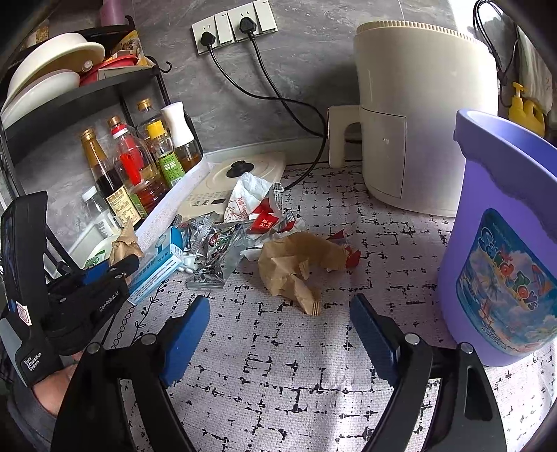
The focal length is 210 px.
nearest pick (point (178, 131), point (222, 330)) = point (222, 330)
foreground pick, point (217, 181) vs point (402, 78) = point (402, 78)
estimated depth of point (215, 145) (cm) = 48
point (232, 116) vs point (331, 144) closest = point (331, 144)
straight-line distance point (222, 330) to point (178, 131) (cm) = 41
